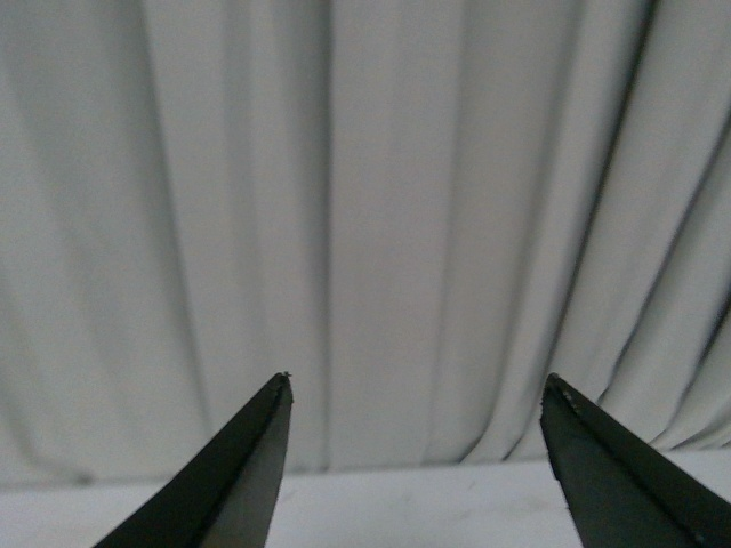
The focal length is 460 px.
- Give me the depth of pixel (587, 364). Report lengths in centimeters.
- Around 45.3 centimeters.
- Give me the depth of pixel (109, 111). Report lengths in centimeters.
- Around 31.4 centimeters.
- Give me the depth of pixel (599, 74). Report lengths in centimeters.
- Around 32.1 centimeters.
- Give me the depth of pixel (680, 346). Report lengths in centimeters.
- Around 45.2 centimeters.
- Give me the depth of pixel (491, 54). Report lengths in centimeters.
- Around 31.4 centimeters.
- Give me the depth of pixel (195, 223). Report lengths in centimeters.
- Around 35.0 centimeters.
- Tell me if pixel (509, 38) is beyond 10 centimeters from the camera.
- Yes.
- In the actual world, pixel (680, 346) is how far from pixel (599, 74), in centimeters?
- Around 29.1 centimeters.
